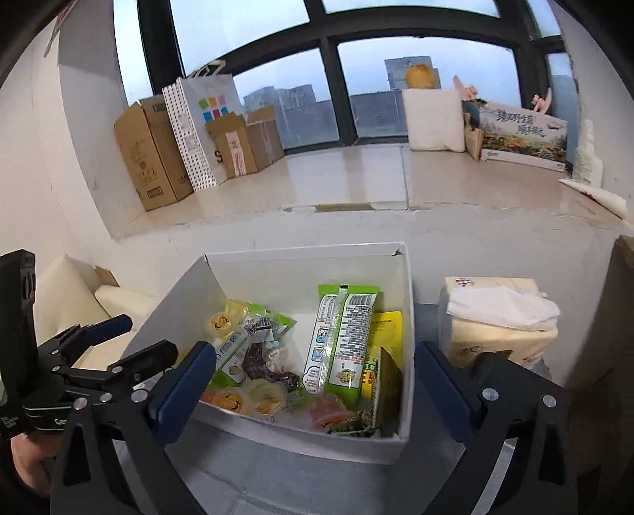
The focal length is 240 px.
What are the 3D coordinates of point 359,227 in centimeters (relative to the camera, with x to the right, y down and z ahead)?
(7.0, -6.9, 35.5)

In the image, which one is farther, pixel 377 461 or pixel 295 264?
pixel 295 264

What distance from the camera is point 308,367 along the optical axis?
254 mm

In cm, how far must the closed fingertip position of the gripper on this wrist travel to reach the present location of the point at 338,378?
12.9

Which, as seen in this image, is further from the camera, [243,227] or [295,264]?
[243,227]

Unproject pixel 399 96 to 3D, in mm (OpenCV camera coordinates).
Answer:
(292, -597, 624)

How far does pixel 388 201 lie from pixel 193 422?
0.403 metres

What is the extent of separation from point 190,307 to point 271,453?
22.0 cm

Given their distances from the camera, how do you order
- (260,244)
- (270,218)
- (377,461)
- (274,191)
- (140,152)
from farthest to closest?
1. (140,152)
2. (274,191)
3. (260,244)
4. (270,218)
5. (377,461)

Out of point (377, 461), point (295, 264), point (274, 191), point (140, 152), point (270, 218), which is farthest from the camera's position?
point (140, 152)

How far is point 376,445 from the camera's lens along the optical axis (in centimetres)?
11.5

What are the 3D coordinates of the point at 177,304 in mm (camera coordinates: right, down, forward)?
(-180, 41, 289)

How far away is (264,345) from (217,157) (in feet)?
2.121

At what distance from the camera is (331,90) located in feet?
2.158

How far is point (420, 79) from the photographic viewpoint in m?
0.447

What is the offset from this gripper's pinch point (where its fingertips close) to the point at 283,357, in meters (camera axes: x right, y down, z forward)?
(-0.037, 0.066, 0.157)

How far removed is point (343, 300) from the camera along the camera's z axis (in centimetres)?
28.3

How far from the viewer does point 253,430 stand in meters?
0.161

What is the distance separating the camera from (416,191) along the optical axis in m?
0.339

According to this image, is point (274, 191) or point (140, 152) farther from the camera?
point (140, 152)

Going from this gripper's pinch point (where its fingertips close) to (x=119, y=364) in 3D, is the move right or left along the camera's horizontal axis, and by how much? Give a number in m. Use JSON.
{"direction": "left", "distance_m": 0.117}

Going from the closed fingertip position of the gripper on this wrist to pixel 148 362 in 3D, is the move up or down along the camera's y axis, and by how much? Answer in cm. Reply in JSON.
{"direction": "down", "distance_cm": 1.8}

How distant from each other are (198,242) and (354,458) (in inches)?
19.22

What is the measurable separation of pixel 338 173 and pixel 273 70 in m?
0.599

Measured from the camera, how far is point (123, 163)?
62.3 cm

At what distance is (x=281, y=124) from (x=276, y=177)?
400 mm

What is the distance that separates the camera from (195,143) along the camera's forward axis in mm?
610
